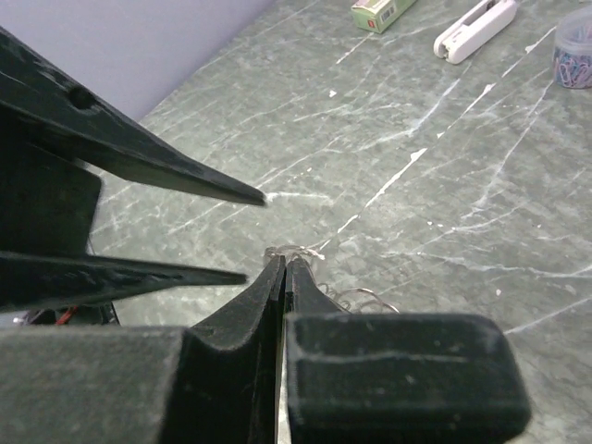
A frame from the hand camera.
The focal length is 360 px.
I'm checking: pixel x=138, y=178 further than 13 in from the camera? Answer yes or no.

no

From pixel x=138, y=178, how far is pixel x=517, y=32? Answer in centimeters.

Looks like 50.6 cm.

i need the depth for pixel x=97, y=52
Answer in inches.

Around 24.8 in.

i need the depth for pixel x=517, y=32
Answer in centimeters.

It's 45.5 cm away.

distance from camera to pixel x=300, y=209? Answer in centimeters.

Estimated at 45.4 cm.

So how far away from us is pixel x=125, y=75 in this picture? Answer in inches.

The depth is 26.6 in.

